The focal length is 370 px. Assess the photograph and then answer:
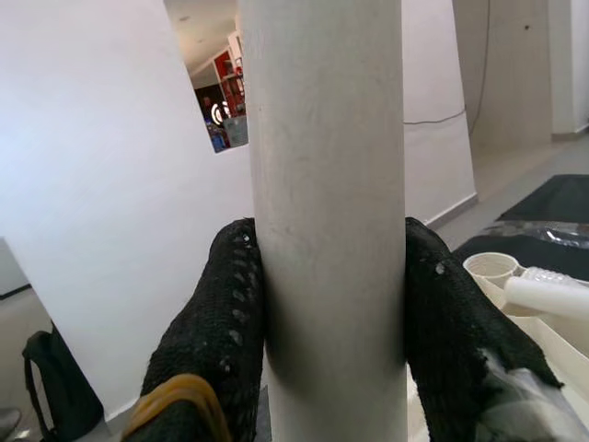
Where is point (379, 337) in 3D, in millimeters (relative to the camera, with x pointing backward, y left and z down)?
(-76, -18, 24)

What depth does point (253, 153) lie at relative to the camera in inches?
3.12

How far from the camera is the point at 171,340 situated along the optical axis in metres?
0.061

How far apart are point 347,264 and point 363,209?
0.036ft

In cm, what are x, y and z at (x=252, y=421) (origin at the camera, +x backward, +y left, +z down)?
(-6.4, 0.7, 3.5)

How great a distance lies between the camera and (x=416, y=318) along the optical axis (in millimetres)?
74

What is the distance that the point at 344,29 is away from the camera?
64mm

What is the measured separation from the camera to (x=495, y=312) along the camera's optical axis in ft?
0.211

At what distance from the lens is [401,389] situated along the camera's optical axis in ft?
0.283

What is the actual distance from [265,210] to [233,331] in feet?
0.084

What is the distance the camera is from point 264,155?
2.93 inches

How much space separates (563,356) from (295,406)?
29.9 cm

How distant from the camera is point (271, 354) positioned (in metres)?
0.082

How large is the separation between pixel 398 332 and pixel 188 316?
43 millimetres

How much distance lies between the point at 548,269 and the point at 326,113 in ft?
1.762

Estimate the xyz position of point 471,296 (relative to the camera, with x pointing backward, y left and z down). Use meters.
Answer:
(-0.066, -0.032, 0.014)

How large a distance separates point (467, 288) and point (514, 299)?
35.1 centimetres

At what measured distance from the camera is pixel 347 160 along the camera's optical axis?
6.8cm
